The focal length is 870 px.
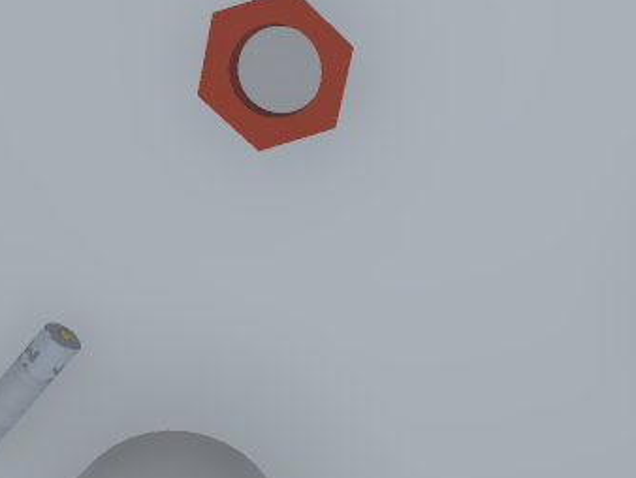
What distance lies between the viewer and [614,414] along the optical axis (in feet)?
0.757

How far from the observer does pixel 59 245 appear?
0.226 meters

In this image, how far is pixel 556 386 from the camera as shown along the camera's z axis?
0.753 feet

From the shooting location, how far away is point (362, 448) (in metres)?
0.235

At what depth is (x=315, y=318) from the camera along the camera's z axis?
22.8cm

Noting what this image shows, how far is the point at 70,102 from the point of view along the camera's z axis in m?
0.218

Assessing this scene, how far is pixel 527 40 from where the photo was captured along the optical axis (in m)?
0.211
